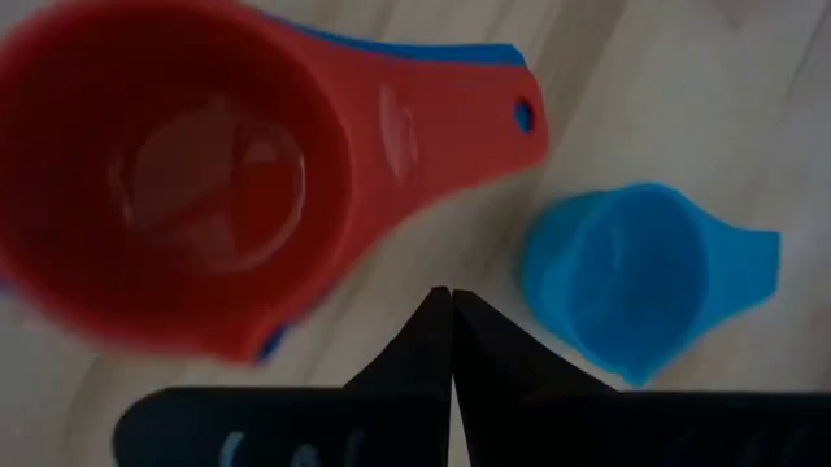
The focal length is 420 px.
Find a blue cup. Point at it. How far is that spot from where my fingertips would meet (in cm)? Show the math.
Where the fingertips would meet: at (457, 311), depth ≈ 11.0 cm
Blue cup: at (642, 271), depth ≈ 18.4 cm
Ahead = object depth - fingertip depth = 18.4 - 11.0 = 7.4 cm
Right of the fingertips ≈ 8.9 cm
Down from the fingertips ≈ -0.4 cm
Distance = √(ahead² + right² + down²) = √(7.4² + 8.9² + (-0.4)²) = 11.6 cm
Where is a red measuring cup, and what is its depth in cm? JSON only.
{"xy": [229, 138], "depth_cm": 13.1}
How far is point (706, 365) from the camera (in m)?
0.23
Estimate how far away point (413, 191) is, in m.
0.10
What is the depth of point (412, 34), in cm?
16.1
